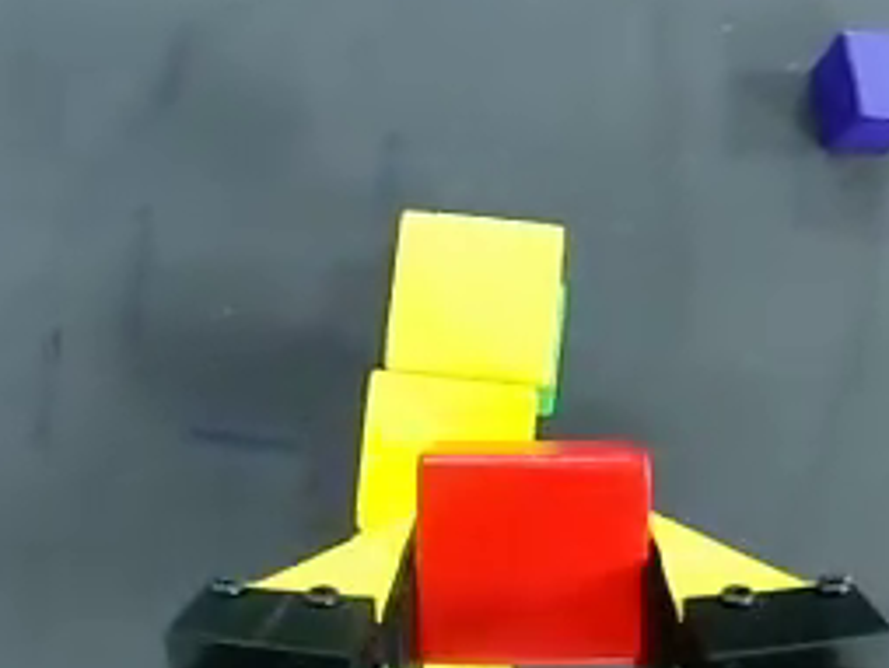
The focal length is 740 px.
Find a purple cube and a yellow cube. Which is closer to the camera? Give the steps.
Purple cube: pixel (869, 75), depth ≈ 21.1 cm
Yellow cube: pixel (474, 316), depth ≈ 13.5 cm
Comparison: 13.5 < 21.1
Closer to the camera: yellow cube
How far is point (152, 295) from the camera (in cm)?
22.0
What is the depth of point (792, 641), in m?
0.068
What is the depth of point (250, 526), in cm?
20.6
